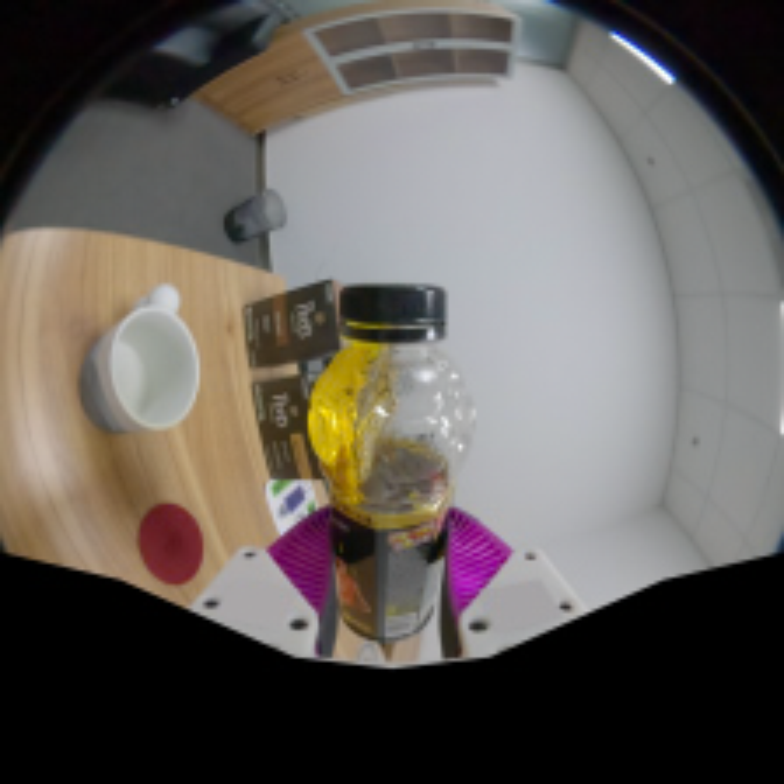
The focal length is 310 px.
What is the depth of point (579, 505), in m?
1.603
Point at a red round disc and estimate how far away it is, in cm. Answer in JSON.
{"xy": [173, 537], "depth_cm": 21.7}
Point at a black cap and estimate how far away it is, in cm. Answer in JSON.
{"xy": [390, 313], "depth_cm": 9.0}
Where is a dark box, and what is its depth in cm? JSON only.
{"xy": [295, 334], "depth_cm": 39.2}
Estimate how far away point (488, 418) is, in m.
1.591
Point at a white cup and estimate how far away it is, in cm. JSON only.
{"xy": [145, 362], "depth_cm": 20.1}
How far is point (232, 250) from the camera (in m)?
1.404
